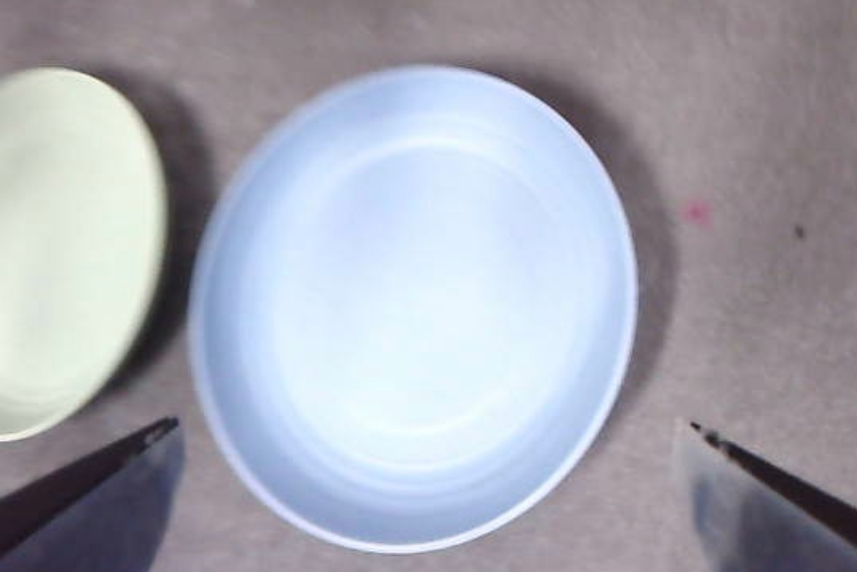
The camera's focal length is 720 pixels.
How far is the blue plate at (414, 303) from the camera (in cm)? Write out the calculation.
Real size ≈ 20.0 cm
Edges: (413, 67), (413, 552)
Size in the image = 552 − 67 = 485 px
Distance from the camera = focal length × real size ÷ size in the image = 720 × 20.0 ÷ 485 = 29.7 cm
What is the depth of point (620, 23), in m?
0.30
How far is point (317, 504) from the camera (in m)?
0.31
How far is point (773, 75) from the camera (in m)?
0.28
